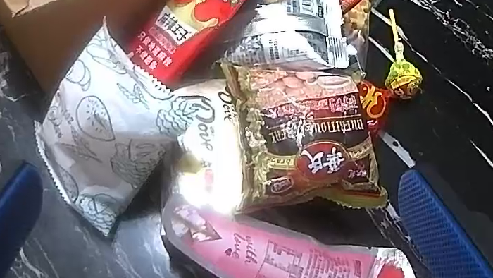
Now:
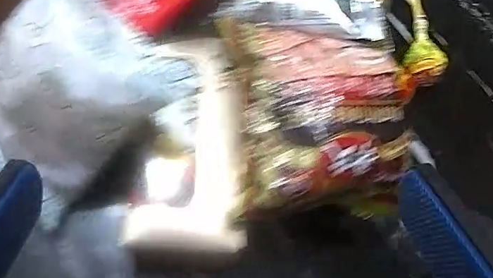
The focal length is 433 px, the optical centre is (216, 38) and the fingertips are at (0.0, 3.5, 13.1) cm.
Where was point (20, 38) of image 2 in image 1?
[69, 93]
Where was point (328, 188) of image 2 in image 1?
[310, 184]
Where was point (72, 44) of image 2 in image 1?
[110, 94]
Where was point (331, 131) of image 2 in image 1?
[305, 141]
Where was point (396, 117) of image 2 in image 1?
[359, 126]
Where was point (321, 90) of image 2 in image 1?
[298, 111]
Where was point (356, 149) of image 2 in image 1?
[325, 153]
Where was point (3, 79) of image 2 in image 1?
[59, 124]
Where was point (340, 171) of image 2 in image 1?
[315, 170]
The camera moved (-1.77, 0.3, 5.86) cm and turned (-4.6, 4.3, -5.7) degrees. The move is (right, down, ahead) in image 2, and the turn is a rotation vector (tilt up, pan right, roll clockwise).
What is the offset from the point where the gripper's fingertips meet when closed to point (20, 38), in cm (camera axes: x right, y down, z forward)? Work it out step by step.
In image 1: (69, 93)
Lens distortion: too large to triangulate
Depth ≈ 15.9 cm
Right of the camera ≈ -7.7 cm
Down from the camera ≈ 0.0 cm
Offset = (right, down, depth) - fingertips = (-7.7, 0.0, 15.9) - (0.0, 3.5, 13.1) = (-7.7, -3.5, 2.8) cm
Would closing now pinch that exact spot? no
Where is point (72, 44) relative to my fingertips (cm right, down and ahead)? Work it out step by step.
In image 1: (110, 94)
Lens distortion: small
Without the rotation = (110, 94) rotated by (4.6, -4.3, 5.7) degrees = (72, 47)
Shift in y = 47 - 44 = 3 px, too small to triangulate
Depth ≈ 15.1 cm
Right of the camera ≈ -5.2 cm
Down from the camera ≈ 0.2 cm
Offset = (right, down, depth) - fingertips = (-5.2, 0.2, 15.1) - (0.0, 3.5, 13.1) = (-5.2, -3.3, 2.0) cm
Would closing now pinch that exact spot? no
